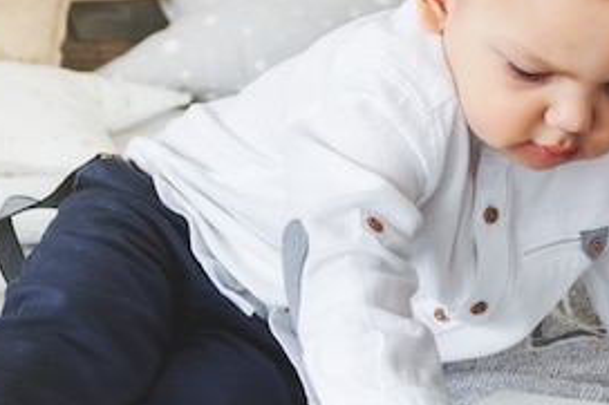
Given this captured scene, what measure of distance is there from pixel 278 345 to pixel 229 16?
2.68ft

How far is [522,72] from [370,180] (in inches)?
4.2

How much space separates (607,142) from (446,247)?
0.15 metres

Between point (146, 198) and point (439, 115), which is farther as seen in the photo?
point (146, 198)

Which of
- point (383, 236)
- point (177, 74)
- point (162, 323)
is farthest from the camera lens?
point (177, 74)

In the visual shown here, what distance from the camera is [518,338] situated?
1288mm

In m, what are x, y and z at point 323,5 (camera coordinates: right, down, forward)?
(0.02, -0.21, 2.09)

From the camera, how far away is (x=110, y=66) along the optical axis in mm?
2080

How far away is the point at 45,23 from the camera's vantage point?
209 cm

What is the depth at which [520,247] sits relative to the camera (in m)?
1.25

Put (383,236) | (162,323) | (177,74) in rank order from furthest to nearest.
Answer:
(177,74)
(162,323)
(383,236)

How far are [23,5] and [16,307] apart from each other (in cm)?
89

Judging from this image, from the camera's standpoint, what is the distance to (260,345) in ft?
4.35

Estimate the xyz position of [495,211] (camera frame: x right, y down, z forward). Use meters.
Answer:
(0.12, 0.01, 1.22)

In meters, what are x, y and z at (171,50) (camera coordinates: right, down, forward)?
(-0.14, -0.16, 2.05)

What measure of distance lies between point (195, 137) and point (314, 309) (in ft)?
1.19

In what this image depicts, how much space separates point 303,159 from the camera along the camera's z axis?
1.14 m

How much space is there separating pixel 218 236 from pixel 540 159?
0.29 m

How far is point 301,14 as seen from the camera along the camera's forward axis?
2075 mm

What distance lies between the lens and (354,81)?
1.17 m

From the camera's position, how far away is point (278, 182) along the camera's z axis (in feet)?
4.25

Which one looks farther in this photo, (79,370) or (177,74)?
(177,74)

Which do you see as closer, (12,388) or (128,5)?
(12,388)
